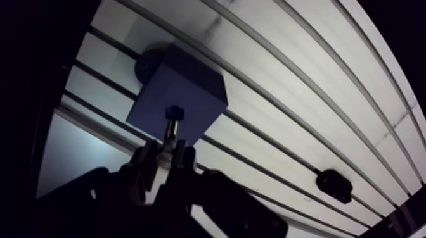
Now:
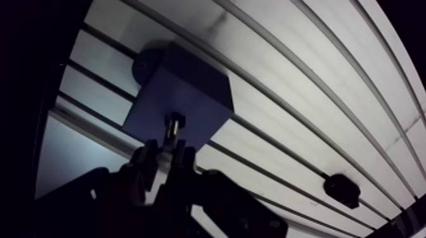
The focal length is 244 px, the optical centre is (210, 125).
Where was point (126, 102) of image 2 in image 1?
[128, 100]
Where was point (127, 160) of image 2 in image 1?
[128, 158]
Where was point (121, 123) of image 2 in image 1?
[123, 120]
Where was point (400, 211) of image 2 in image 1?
[394, 209]
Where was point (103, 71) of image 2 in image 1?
[107, 71]
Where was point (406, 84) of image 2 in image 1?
[392, 81]
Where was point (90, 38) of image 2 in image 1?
[96, 40]
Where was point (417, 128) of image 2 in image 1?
[405, 123]
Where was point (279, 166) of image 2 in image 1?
[272, 161]
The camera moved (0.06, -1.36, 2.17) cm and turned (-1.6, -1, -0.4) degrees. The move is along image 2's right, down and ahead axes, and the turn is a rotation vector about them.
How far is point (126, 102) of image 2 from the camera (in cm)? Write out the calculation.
Same point in image 1: (128, 100)
Lens distortion: small
With the camera's turn undone = (128, 100) rotated by (1.6, 1, 0.4) degrees = (133, 93)
Disparity in y = 93 - 102 = -9 px, too small to triangulate
Depth ≈ 28.1 cm
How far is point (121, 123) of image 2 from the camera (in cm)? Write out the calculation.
Same point in image 1: (123, 120)
Lens distortion: too large to triangulate
Depth ≈ 30.0 cm
